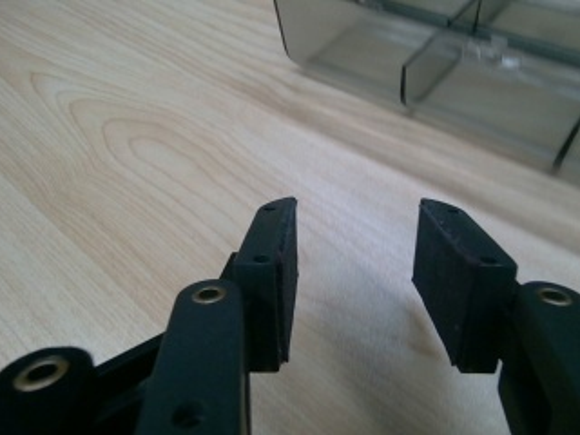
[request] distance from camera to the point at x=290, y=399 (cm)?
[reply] 10.5 cm
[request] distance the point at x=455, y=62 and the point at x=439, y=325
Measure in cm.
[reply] 13.6 cm
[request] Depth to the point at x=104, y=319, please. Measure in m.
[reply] 0.130 m
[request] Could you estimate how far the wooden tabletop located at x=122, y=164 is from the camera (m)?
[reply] 0.172 m
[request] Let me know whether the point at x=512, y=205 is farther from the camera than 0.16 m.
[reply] no
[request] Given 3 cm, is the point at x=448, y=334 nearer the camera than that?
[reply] no
